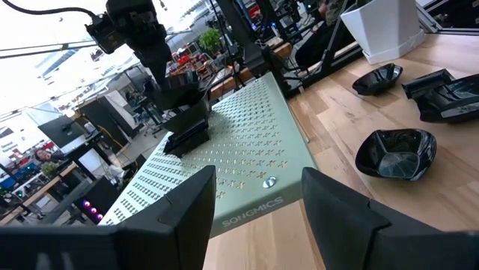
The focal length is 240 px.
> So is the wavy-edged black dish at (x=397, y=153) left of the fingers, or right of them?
right
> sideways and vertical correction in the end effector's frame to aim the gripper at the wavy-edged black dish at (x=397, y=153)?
right: 18.3 cm, down: 6.6 cm
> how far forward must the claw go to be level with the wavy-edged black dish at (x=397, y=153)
17.8 cm
